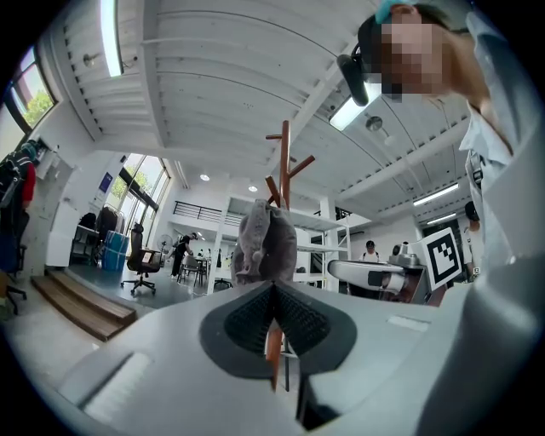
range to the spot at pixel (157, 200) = 4.30 m
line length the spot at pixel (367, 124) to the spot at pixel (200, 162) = 2.51 m
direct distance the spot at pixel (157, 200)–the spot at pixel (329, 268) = 6.43 m
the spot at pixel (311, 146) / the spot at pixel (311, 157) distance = 1.82 m
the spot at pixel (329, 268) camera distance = 0.18 m
